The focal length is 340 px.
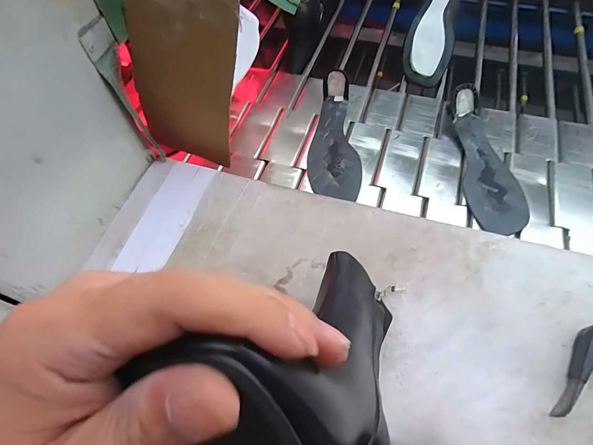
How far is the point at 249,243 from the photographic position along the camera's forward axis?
42.5 cm

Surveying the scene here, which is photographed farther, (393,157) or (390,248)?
(393,157)

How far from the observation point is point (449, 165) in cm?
54.2

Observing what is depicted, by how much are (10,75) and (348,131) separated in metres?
0.451

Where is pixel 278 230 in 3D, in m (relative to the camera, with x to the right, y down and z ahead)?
(-0.023, 0.010, 0.431)

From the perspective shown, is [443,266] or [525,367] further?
[443,266]

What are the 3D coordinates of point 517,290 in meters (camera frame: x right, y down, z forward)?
(0.245, 0.076, 0.380)

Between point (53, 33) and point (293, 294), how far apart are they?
0.342 metres

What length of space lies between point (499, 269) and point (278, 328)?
37.4cm

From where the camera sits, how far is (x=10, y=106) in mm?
284

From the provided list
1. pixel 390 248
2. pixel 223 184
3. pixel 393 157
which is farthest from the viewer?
pixel 393 157

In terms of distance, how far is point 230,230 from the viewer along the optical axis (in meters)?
0.433

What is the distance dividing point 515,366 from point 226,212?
364 millimetres

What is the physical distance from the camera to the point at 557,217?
1.616ft

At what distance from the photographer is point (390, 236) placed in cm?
42.1

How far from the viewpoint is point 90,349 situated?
96mm

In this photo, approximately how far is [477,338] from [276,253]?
23.8 centimetres

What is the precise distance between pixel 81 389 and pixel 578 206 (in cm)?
62.5

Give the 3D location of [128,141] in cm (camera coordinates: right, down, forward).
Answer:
(-21.1, -10.2, 42.8)

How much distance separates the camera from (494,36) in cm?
82.4

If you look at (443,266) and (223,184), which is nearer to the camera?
(443,266)

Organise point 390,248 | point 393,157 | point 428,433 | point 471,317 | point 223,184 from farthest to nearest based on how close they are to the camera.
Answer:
point 393,157, point 223,184, point 390,248, point 471,317, point 428,433

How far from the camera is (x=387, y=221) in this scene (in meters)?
0.433
